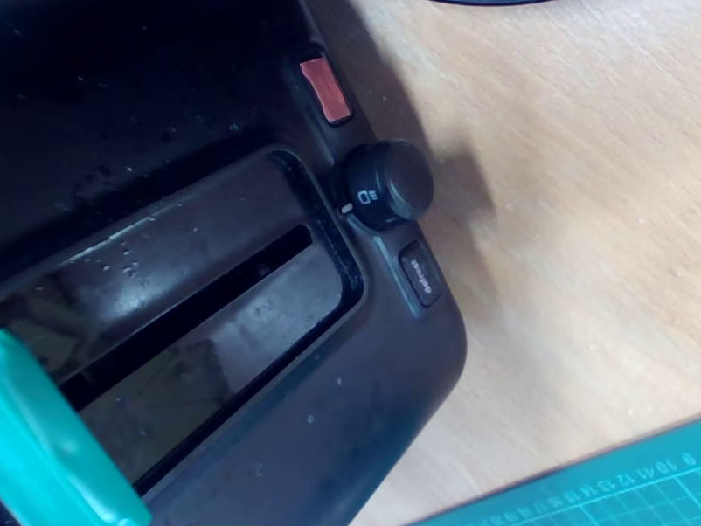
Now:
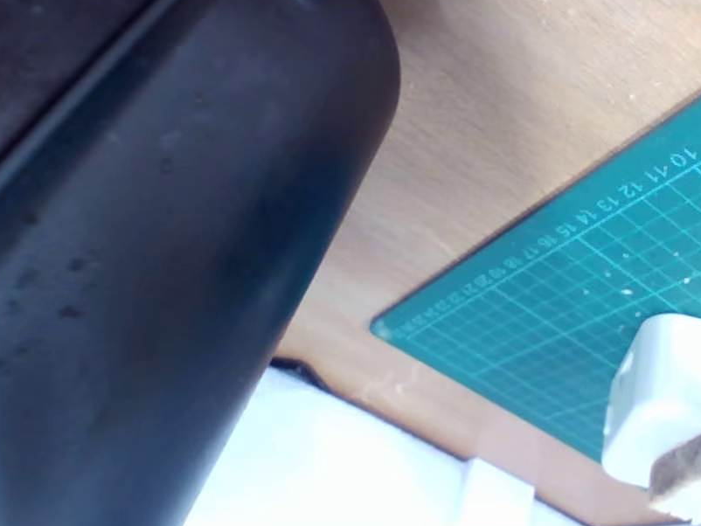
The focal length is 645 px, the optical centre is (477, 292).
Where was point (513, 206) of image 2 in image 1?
[532, 466]
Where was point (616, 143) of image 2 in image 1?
[617, 441]
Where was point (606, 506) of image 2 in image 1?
out of view
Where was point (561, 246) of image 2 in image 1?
[566, 509]
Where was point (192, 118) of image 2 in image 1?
[330, 386]
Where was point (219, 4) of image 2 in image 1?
[365, 320]
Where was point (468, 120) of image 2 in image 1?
[509, 394]
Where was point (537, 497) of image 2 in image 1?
out of view
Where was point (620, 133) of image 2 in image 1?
[620, 434]
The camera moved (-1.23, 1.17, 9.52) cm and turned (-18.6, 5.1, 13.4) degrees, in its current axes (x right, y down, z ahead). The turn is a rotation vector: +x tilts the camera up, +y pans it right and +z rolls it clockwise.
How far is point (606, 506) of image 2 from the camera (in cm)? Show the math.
Same point in image 1: out of view, so can't triangulate
Estimated depth ≈ 67.1 cm
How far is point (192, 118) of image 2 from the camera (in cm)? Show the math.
Same point in image 1: (330, 386)
Lens distortion: small
Without the rotation = (330, 386) rotated by (18.6, -5.1, -13.4) degrees = (271, 216)
Shift in y = 216 - 118 = 98 px
Pixels from centre = 216 - 292 = -76 px
Depth = (focal length · move down - pixels from centre · move ahead) / shift = (645 · 1.17 - (-76) · 9.52) / 98 = (754.65 - (-723.52)) / 98 = 1478.17 / 98 = 15.1 cm
